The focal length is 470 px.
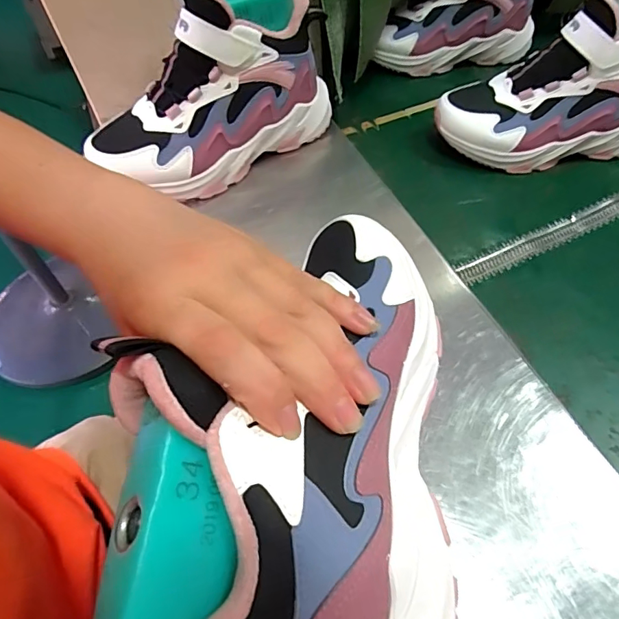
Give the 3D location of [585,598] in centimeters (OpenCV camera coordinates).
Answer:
(14.4, 14.9, 24.7)

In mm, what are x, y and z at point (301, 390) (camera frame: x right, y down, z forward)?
(-2, 30, 182)

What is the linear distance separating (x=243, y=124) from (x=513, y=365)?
0.986 ft

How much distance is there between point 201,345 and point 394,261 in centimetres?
12.9

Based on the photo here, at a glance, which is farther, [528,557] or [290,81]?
[290,81]

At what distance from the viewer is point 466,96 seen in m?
0.470

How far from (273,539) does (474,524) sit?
15.2cm

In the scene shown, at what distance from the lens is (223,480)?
168mm

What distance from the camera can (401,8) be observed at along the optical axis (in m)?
0.552

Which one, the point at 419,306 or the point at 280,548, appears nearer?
the point at 280,548

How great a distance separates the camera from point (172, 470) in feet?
0.545

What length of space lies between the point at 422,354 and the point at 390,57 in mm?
466

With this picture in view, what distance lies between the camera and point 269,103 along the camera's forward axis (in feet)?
1.377

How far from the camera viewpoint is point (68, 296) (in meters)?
1.279

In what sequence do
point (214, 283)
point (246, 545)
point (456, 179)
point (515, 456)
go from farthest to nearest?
point (456, 179) > point (515, 456) > point (214, 283) > point (246, 545)

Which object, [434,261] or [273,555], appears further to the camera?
[434,261]

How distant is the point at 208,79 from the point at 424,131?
24.8 cm

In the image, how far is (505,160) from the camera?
0.467 metres

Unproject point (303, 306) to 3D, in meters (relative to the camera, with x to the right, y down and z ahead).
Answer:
(-0.002, -0.002, 0.202)

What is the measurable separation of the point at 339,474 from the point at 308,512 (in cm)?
2.1

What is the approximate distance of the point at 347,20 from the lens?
0.465m

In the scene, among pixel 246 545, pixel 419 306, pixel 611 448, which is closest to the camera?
pixel 246 545

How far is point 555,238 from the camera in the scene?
0.427m
